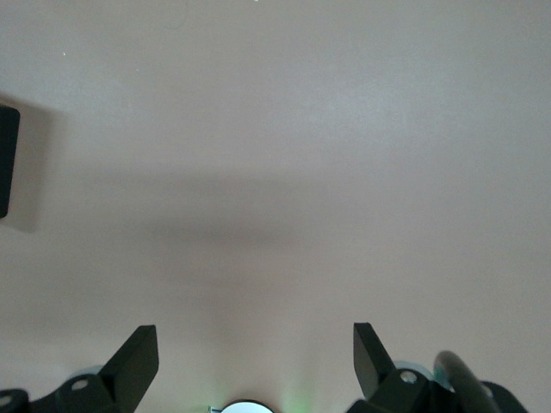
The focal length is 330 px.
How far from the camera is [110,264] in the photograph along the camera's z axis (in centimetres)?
68.7

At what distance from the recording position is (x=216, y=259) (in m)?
0.661

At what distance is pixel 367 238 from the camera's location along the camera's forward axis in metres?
0.623

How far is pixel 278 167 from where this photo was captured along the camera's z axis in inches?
24.08

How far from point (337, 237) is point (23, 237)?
2.133 feet

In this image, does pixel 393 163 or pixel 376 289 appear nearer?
pixel 393 163

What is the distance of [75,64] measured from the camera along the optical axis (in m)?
0.608

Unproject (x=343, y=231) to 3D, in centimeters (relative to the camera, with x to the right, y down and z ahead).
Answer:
(12.4, 4.5, 62.5)

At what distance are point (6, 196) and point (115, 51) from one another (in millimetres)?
372

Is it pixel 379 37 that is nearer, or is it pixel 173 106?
pixel 379 37

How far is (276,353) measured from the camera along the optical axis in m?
0.692

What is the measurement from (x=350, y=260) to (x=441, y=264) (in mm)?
168

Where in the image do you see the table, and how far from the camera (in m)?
(256, 344), 0.692 m

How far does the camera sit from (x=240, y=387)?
71.9 cm

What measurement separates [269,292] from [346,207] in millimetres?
226

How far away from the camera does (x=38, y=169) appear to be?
658mm

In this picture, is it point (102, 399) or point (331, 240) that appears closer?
point (102, 399)

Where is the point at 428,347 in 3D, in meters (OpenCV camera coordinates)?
(0.299, 0.277, 0.657)
